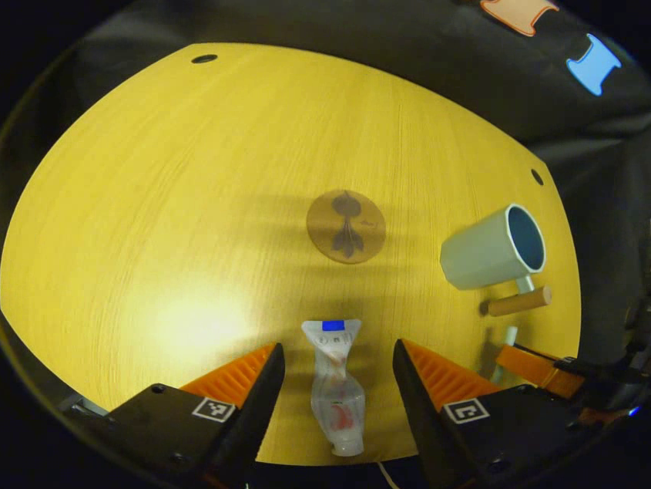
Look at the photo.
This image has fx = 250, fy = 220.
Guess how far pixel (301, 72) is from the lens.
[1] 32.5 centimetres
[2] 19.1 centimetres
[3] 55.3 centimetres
1
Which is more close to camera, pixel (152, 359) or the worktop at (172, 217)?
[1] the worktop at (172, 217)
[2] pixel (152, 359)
2
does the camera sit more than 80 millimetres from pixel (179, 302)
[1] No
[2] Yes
2
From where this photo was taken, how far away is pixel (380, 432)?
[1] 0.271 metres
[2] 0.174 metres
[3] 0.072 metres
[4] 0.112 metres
2
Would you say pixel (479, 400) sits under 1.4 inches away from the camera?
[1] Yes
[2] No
2
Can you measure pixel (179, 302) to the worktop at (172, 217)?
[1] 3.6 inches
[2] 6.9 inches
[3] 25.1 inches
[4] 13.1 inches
1
